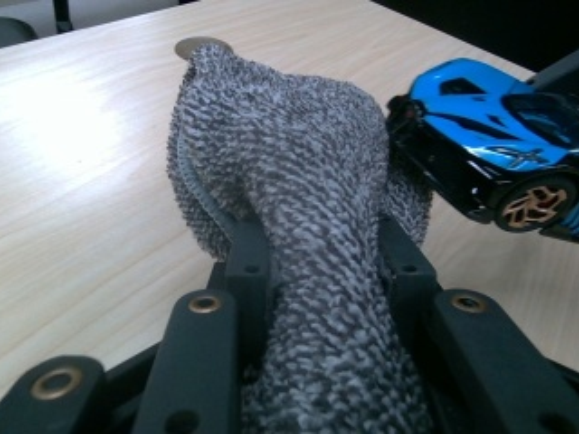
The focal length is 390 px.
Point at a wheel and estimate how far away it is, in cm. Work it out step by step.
Pixel: (541, 198)
Opposite edges: (494, 218), (576, 190)
Span in pixels = sqrt((576 - 494)**2 + (218 - 190)**2) = 87 px
True span ~ 2.4 cm
Distance = focal length * true span / span in pixels = 390 * 2.4 / 87 = 10.8 cm
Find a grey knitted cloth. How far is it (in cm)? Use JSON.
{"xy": [277, 149], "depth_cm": 8.5}
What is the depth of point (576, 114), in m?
0.128
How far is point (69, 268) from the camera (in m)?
0.181
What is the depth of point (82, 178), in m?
0.219
